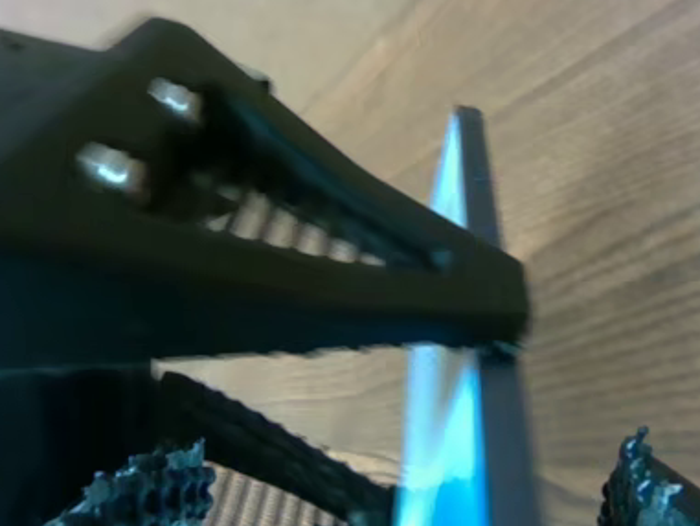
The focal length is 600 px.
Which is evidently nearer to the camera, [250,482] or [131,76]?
[131,76]

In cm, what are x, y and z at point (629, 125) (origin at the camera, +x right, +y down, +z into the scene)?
(13.6, -6.7, 27.6)

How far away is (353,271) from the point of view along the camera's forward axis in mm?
82

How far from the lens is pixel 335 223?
102 millimetres

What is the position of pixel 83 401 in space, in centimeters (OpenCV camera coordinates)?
(-5.9, 3.1, 14.0)

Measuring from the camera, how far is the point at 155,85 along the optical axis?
0.305 ft

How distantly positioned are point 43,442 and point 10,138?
57mm

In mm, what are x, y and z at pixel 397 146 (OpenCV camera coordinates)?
(41, -96, 487)

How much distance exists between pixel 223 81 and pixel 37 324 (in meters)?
0.05

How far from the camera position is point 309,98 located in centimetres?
68.6

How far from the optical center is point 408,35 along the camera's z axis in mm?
517

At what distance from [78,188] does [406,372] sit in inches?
13.66

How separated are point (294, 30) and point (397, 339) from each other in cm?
55.4

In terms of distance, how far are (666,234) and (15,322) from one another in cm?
24.9

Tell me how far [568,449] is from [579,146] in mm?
154

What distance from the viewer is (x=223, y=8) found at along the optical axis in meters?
0.57

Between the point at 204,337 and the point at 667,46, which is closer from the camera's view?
the point at 204,337

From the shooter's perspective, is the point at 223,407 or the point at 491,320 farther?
the point at 223,407

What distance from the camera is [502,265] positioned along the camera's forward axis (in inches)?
3.80

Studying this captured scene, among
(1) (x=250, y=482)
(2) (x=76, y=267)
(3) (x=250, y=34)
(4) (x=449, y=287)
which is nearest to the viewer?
(2) (x=76, y=267)

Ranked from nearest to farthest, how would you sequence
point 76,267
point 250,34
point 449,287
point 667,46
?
point 76,267 < point 449,287 < point 667,46 < point 250,34

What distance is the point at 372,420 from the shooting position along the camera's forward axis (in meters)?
0.43

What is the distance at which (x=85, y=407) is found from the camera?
0.14 meters
